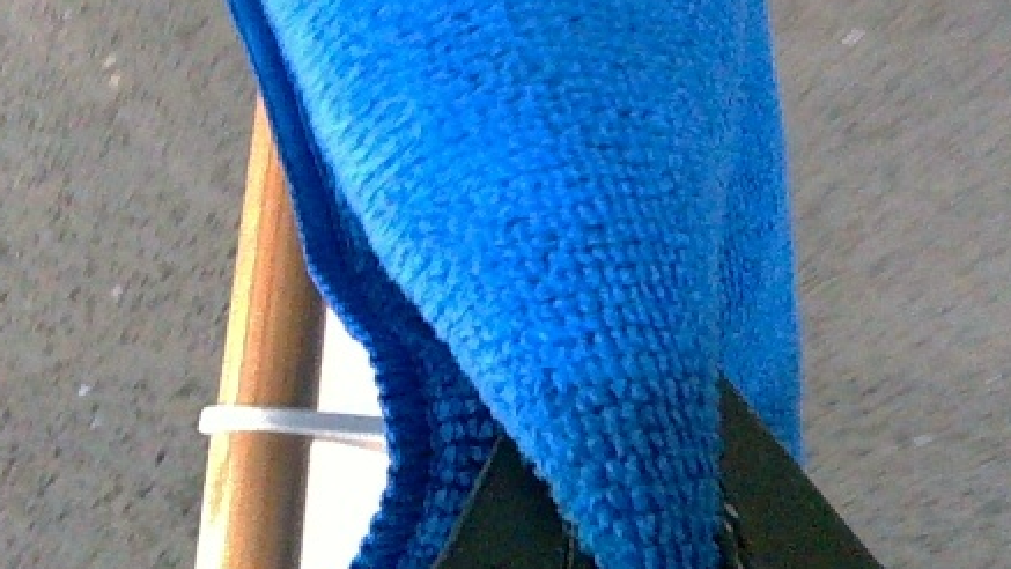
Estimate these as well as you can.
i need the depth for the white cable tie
13.3 cm or so.

